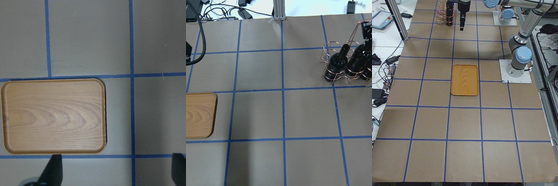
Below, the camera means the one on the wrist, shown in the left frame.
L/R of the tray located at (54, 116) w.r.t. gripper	left
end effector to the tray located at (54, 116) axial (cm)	37.4
